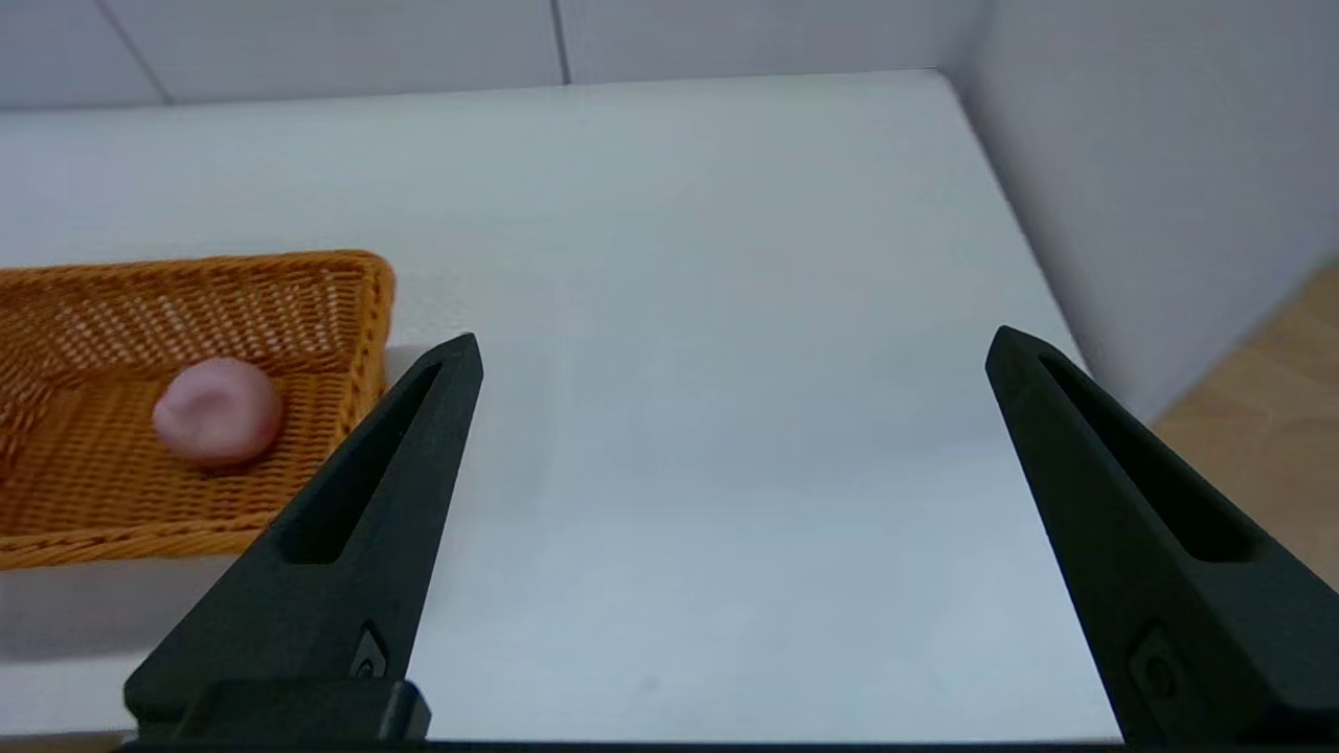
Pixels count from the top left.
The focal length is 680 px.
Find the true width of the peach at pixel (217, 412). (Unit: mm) 70 millimeters
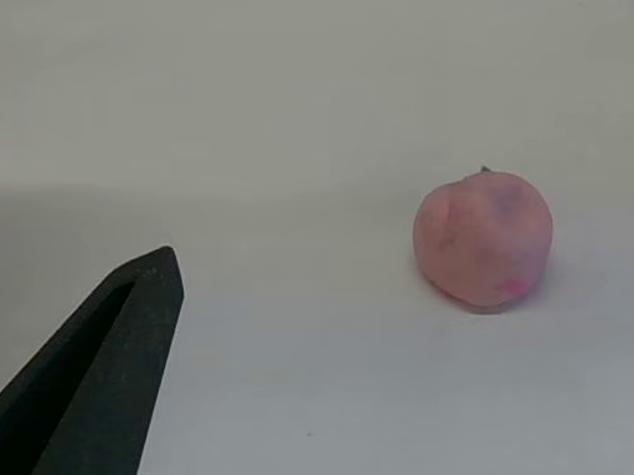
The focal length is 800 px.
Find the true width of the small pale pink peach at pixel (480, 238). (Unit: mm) 65 millimeters
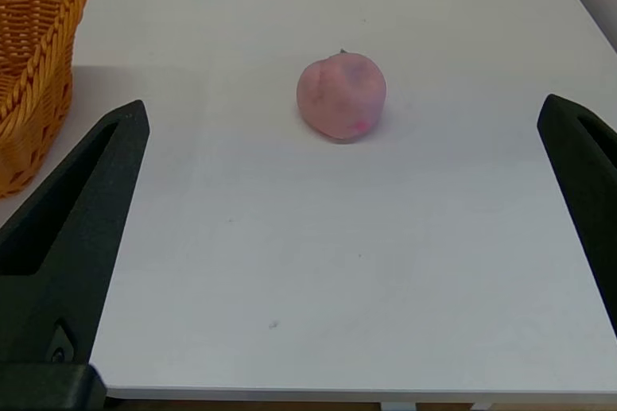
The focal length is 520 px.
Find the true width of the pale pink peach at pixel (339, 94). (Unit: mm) 66 millimeters
